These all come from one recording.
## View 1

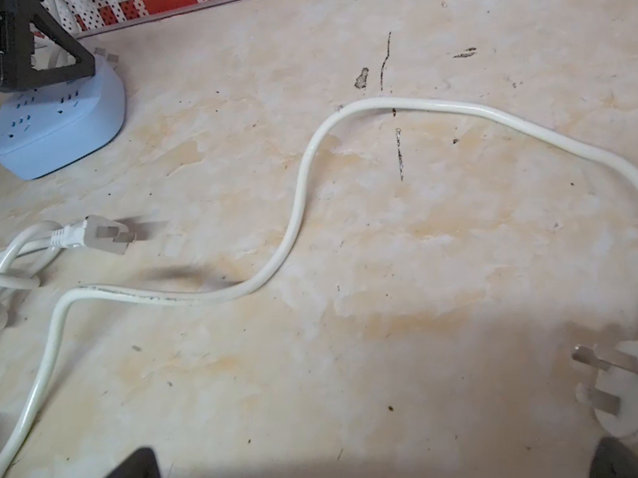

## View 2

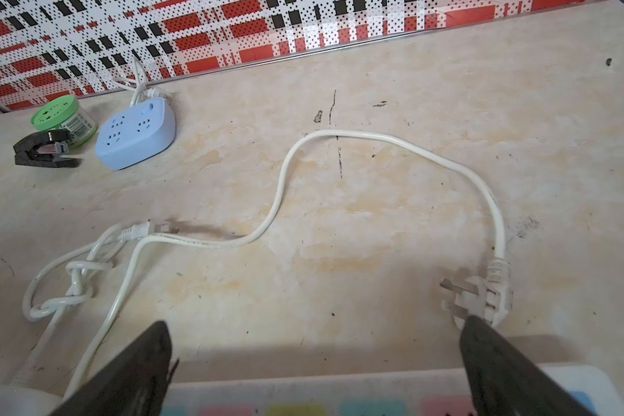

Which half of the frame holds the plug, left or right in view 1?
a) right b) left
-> b
